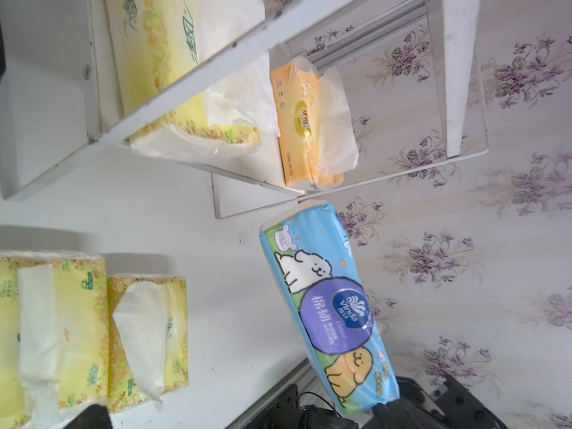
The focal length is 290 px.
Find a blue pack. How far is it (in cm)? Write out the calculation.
Pixel: (305, 241)
Endpoints: (296, 322), (365, 294)
Size in pixels = sqrt((365 - 296)^2 + (322 - 294)^2) = 74 px
Physical size: about 5.1 cm
Depth = focal length * physical size / size in pixels = 290 * 5.1 / 74 = 20.0 cm
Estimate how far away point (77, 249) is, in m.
0.301
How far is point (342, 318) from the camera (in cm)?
19.6
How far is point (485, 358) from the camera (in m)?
0.633
